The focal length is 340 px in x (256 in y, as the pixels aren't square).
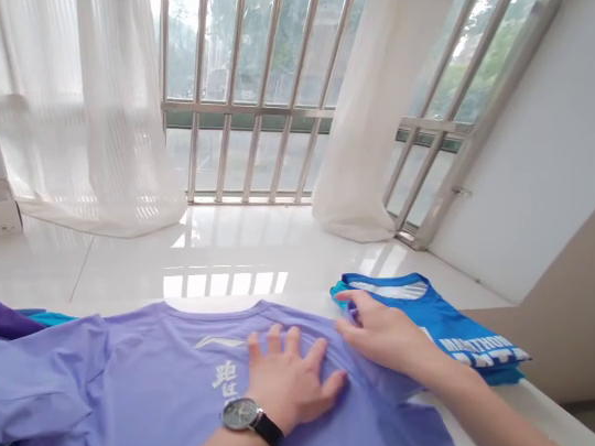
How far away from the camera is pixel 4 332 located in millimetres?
359

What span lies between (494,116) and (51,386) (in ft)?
3.361

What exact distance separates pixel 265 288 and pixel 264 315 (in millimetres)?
1055

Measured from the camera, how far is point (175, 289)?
1.431m

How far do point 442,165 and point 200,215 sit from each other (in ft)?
2.547

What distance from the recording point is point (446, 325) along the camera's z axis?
54.3 cm

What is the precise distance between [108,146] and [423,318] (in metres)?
0.913

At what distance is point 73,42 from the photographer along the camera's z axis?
703 millimetres

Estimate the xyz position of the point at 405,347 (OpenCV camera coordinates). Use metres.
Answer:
(0.091, 0.147, 0.342)

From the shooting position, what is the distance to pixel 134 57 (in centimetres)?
79.1

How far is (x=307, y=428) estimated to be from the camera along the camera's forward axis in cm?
38.4

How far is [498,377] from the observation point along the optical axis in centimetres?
53.5

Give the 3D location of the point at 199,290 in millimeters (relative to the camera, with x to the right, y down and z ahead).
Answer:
(-438, 393, 1458)

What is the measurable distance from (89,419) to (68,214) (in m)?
0.806

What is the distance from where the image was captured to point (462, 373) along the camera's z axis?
33.1 centimetres

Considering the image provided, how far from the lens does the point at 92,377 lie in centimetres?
36.3

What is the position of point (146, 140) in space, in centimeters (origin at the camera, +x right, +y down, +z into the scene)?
(-43.4, -31.4, 90.3)
